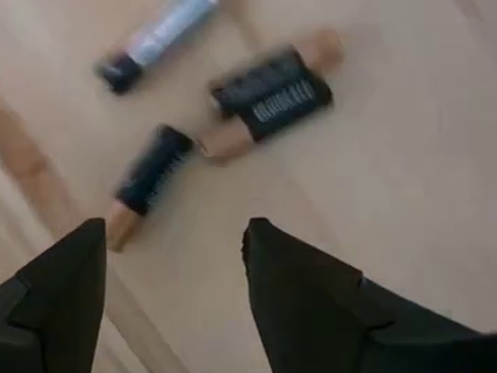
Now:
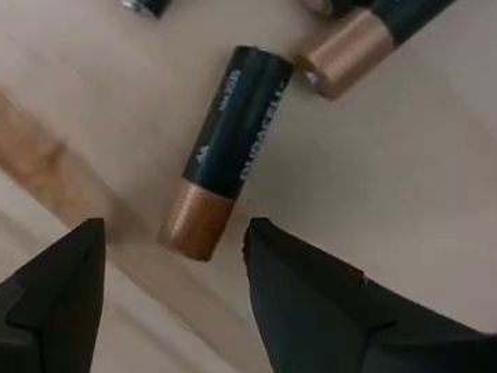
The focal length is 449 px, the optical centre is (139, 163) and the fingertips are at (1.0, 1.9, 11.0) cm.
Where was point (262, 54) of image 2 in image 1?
[175, 132]
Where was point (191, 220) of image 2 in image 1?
[115, 225]
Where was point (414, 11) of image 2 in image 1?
[266, 128]
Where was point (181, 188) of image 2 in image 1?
[113, 203]
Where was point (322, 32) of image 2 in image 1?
[214, 127]
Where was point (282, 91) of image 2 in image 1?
[183, 156]
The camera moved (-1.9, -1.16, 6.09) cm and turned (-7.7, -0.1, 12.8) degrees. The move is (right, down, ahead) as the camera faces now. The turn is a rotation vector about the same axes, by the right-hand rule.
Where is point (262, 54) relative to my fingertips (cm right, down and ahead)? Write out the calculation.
In image 1: (175, 132)
Lens distortion: small
With the camera's turn undone = (175, 132) rotated by (7.7, 0.1, -12.8) degrees = (162, 63)
Parallax in x = 162 − 262 = -100 px
Pixels from centre = 162 − 139 = 23 px
Depth = (focal length × move right − pixels from centre × move ahead) ÷ parallax = (449 × (-1.9) − 23 × 6.09) ÷ (-100) = (-853.1 − 140.07) ÷ (-100) = -993.17 ÷ (-100) = 9.9 cm
Right of the camera = (x − centre x) × depth ÷ focal length = (262 − 139) × 9.9 ÷ 449 = 2.7 cm
Down from the camera = (y − centre y) × depth ÷ focal length = (54 − 163) × 9.9 ÷ 449 = -2.4 cm
Offset = (right, down, depth) − fingertips = (2.7, -2.4, 9.9) − (1.0, 1.9, 11.0) = (1.7, -4.3, -1.1) cm
Between the fingers? no
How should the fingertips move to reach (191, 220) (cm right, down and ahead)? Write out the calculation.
In image 1: (115, 225)
Lens distortion: small
With the camera's turn undone = (115, 225) rotated by (7.7, 0.1, -12.8) degrees = (124, 168)
Parallax in x = 124 − 191 = -67 px
Pixels from centre = 124 − 139 = -15 px
Depth = (focal length × move right − pixels from centre × move ahead) ÷ parallax = (449 × (-1.9) − (-15) × 6.09) ÷ (-67) = (-853.1 − (-91.35)) ÷ (-67) = -761.75 ÷ (-67) = 11.4 cm
Right of the camera = (x − centre x) × depth ÷ focal length = (191 − 139) × 11.4 ÷ 449 = 1.3 cm
Down from the camera = (y − centre y) × depth ÷ focal length = (220 − 163) × 11.4 ÷ 449 = 1.4 cm
Offset = (right, down, depth) − fingertips = (1.3, 1.4, 11.4) − (1.0, 1.9, 11.0) = (0.3, -0.5, 0.4) cm
Between the fingers? maybe
